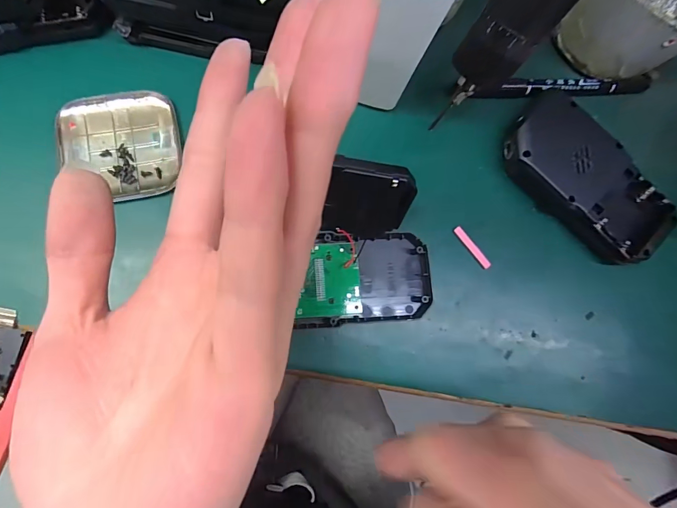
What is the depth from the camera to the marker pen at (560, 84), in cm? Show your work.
Opposite edges: (473, 90), (650, 84)
True size across the view ≈ 12.1 cm
Size in pixels = √((650 − 473)² + (90 − 84)²) = 177 px
Focal length ≈ 380 px
Depth = focal length × true size / size in pixels = 380 × 12.1 / 177 = 26.0 cm
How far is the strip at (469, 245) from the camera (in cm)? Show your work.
Opposite edges: (455, 227), (488, 268)
True size across the view ≈ 3.4 cm
Size in pixels = √((488 − 455)² + (268 − 227)²) = 53 px
Depth = focal length × true size / size in pixels = 380 × 3.4 / 53 = 24.4 cm
